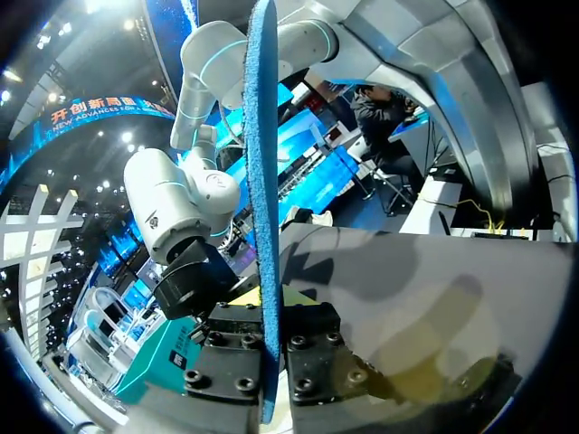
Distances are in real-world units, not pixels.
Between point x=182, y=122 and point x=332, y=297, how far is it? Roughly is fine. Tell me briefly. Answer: About 56 cm apart.
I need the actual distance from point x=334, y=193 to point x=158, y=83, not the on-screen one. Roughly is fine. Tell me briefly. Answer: About 515 cm apart.
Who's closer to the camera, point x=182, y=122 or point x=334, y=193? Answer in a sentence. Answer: Point x=182, y=122 is the nearer one.
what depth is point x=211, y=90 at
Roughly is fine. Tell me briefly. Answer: Close to 27 cm.
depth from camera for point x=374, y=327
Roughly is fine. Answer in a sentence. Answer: The depth is 21 cm.
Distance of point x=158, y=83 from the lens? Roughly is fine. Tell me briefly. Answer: Somewhere near 333 cm.
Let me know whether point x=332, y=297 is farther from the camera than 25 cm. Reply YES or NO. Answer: YES
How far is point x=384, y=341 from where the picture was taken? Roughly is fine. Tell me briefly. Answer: About 18 cm.
